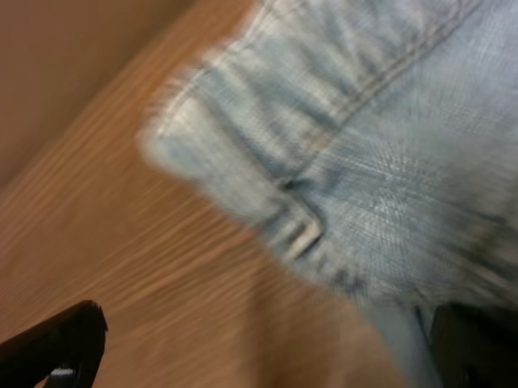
Operator: Aligning with the denim at 390,127. Lateral correction? Vertical correction (m)?
Robot: right by 0.051 meters and up by 0.035 meters
Operator: The denim at 390,127: how far in front of the fingers, along the direction the hand points (m)?
Robot: 0.074 meters
